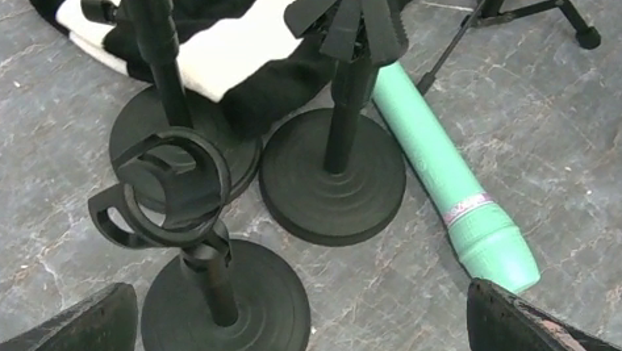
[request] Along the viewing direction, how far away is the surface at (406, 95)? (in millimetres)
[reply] 436
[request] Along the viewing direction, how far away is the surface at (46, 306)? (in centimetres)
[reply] 37.5
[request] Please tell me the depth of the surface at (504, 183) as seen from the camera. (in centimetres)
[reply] 44.2
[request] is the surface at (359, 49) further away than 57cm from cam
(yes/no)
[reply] No.
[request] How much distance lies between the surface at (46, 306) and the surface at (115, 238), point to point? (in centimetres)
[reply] 20.3
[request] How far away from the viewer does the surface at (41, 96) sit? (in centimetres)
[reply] 44.6
